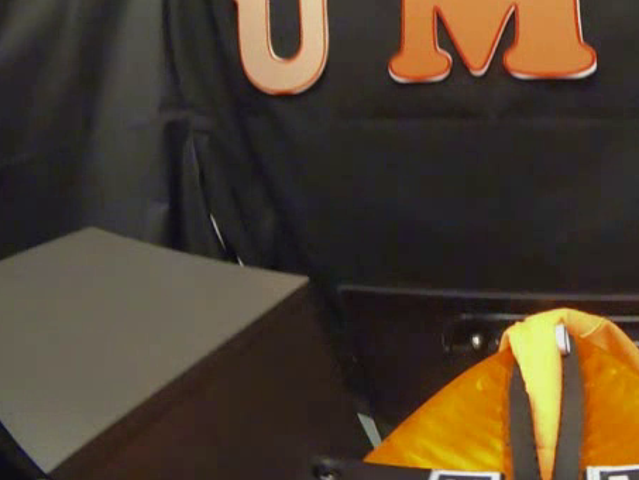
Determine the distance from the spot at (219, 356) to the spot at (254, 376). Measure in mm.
Just about 44 millimeters.
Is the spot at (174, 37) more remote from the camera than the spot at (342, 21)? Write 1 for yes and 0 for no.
1
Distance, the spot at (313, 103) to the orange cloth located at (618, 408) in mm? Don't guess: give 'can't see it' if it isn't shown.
Looks like 920 millimeters.
